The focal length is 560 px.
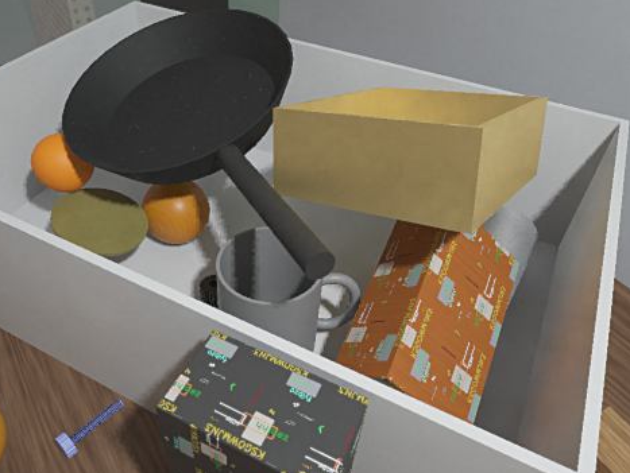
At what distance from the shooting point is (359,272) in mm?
622

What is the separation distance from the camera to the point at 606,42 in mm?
675

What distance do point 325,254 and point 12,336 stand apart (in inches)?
13.84

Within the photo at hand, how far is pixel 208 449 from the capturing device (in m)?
0.303

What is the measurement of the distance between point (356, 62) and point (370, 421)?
42.7 centimetres

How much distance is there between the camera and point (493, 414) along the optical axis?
20.11 inches

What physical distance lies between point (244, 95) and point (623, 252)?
1.733ft

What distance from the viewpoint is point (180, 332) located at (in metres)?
0.379

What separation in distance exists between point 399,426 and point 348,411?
40 millimetres

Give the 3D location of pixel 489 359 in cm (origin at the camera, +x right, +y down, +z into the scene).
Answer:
(13.7, 9.7, 46.8)

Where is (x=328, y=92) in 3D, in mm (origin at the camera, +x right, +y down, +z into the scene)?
(16, -175, 678)

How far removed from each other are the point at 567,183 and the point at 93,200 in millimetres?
504

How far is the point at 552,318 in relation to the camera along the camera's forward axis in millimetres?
542

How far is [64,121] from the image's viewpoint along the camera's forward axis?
1.764 ft

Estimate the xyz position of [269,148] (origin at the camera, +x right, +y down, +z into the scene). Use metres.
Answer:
(-0.064, -0.121, 0.773)

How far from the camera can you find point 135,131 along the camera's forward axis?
1.878 ft

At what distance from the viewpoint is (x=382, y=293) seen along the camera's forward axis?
47.2cm
